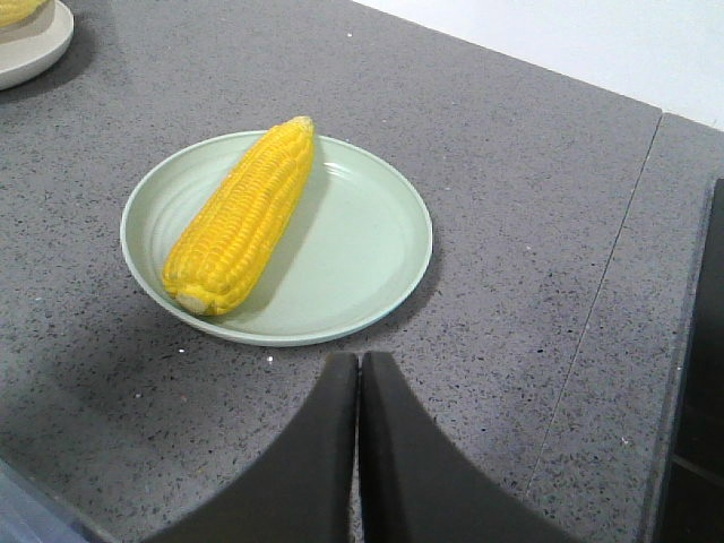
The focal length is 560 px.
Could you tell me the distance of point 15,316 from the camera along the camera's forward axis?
0.317 metres

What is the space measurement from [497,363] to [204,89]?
349 millimetres

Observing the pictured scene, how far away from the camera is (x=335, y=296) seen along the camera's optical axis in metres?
0.344

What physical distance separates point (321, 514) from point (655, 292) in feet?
1.268

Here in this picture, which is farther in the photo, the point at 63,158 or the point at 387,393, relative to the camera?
the point at 63,158

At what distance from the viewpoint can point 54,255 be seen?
350 mm

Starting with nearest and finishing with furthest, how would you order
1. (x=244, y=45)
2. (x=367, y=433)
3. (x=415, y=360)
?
(x=367, y=433) < (x=415, y=360) < (x=244, y=45)

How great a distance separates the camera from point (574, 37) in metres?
0.596

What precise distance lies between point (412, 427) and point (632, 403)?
287mm

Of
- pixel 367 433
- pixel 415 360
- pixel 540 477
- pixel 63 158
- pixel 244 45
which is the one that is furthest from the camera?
pixel 244 45

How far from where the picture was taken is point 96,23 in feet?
1.831

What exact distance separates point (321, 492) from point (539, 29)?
2.083 feet

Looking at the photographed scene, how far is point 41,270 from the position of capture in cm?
34.1

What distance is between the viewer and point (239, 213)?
328 millimetres

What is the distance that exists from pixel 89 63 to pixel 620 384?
50.0cm

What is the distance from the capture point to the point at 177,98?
1.593 ft

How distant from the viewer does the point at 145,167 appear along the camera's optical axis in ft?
1.372

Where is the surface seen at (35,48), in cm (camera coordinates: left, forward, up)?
(28.5, 48.8, 18.0)

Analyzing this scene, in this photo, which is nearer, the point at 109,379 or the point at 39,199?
the point at 109,379

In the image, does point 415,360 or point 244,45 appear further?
point 244,45

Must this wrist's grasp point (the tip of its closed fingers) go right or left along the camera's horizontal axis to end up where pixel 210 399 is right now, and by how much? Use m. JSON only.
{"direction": "left", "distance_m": 0.080}

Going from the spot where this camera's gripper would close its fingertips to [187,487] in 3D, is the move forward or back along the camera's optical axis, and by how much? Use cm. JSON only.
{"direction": "forward", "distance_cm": 14.3}

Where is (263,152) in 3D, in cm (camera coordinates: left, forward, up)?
(6.6, 36.8, 6.7)

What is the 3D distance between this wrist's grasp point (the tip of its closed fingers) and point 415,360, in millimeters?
210

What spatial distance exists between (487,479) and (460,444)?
0.234 m

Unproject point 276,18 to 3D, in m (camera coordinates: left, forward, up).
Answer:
(0.095, 0.615, 0.258)

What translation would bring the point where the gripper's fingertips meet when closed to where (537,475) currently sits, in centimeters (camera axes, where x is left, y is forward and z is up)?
(-8.8, 16.7, -8.3)
